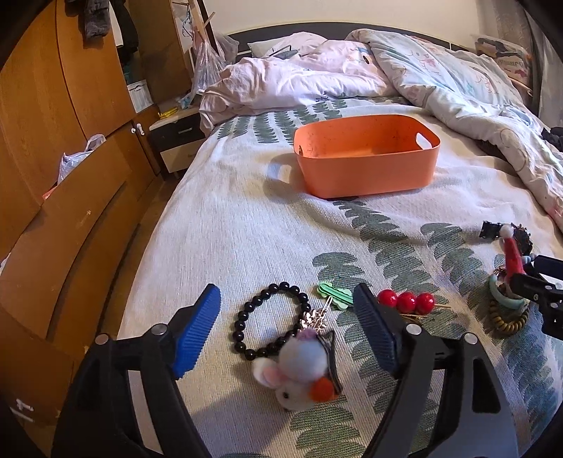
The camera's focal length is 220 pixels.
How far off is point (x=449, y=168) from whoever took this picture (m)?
0.263 m, roughly.

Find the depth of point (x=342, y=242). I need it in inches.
About 8.9 in.

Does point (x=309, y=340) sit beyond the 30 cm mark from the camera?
No.

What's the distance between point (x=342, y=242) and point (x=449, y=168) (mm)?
Straight line: 234 mm.

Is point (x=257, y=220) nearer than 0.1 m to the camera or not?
No.

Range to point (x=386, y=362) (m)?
Close to 0.062 m.

